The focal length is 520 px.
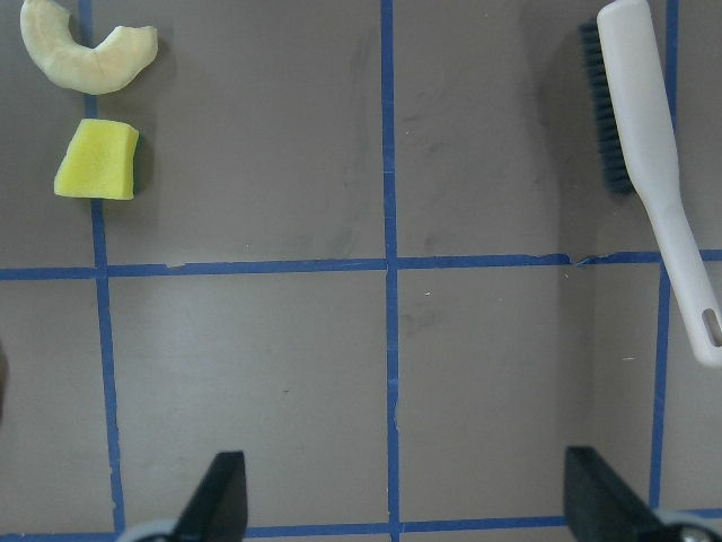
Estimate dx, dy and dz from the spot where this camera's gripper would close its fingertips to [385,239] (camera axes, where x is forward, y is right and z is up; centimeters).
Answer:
(28.3, 0.4, 8.3)

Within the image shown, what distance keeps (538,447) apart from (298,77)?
382mm

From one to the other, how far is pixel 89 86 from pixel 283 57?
0.499 feet

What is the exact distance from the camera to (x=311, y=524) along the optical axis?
47.0cm

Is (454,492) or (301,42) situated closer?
(301,42)

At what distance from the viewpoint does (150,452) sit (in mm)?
459

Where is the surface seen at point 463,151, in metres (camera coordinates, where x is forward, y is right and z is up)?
(0.436, 0.080, 0.097)

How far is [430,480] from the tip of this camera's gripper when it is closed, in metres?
0.339

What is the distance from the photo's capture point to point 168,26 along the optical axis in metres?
0.421

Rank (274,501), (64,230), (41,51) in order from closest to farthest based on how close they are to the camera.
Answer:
(41,51)
(64,230)
(274,501)

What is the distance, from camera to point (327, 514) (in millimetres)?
470

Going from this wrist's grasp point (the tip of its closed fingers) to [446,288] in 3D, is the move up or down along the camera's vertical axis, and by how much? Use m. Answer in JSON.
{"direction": "up", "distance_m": 0.042}

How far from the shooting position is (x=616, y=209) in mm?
445

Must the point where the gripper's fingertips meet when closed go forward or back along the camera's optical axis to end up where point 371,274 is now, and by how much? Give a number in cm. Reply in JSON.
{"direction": "forward", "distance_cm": 28.6}

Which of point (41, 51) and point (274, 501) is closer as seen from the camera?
point (41, 51)

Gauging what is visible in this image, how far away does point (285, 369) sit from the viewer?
1.488 ft

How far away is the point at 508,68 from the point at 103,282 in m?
0.384

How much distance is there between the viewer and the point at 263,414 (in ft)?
1.502

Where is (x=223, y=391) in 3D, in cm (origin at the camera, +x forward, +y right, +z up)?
(45.5, -12.5, -10.8)

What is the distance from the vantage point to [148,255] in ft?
1.445

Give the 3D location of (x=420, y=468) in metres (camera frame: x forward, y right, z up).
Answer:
(0.467, 0.047, -0.179)

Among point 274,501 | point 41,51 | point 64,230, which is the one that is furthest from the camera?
point 274,501

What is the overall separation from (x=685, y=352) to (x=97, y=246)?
20.39 inches

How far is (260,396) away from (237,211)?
0.162 m

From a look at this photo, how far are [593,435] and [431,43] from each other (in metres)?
0.368

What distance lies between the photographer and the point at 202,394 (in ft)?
1.491

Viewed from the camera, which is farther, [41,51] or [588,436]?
[588,436]
